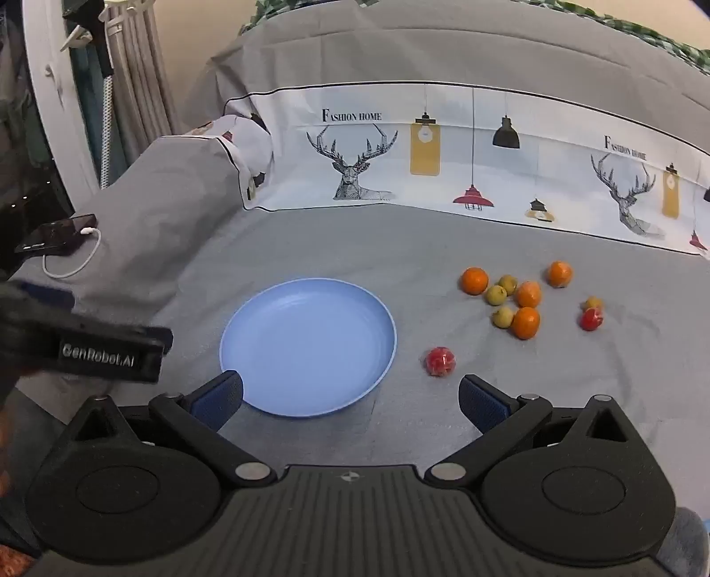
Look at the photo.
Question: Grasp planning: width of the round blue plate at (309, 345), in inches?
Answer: roughly 7.9 in

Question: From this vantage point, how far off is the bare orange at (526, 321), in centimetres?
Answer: roughly 35.4 cm

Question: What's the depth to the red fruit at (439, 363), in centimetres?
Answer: roughly 33.1 cm

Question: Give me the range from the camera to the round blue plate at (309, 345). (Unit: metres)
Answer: roughly 0.381 m

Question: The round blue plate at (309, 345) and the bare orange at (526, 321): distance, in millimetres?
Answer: roughly 259 mm

